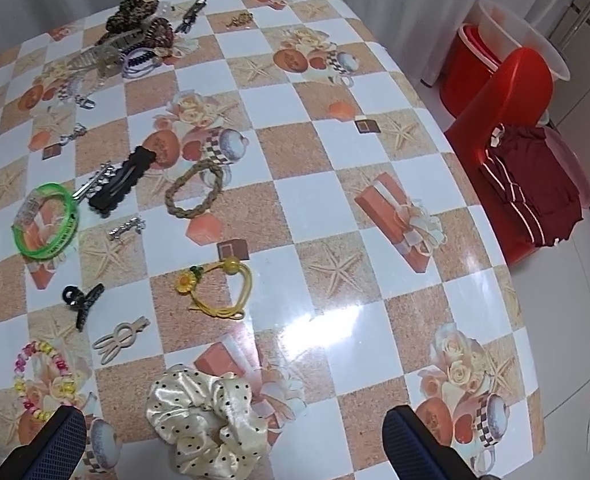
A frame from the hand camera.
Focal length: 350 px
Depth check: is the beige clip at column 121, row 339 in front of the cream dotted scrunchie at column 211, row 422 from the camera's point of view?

nope

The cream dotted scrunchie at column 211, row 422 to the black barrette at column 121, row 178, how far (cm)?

23.8

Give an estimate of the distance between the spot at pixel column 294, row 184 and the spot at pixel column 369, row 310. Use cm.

13.4

